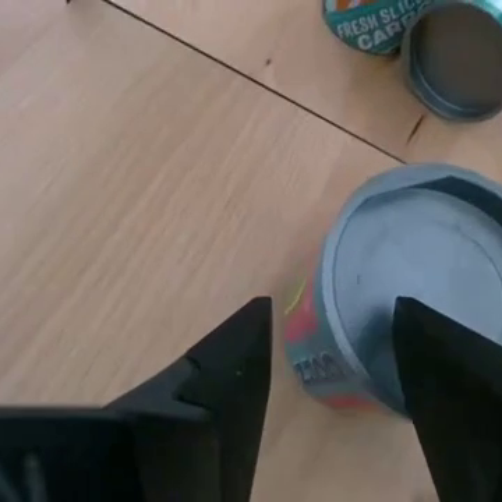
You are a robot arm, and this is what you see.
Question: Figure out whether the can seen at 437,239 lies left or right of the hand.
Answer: right

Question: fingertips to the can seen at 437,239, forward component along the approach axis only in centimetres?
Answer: about 1.3 cm

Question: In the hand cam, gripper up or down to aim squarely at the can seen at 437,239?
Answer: up

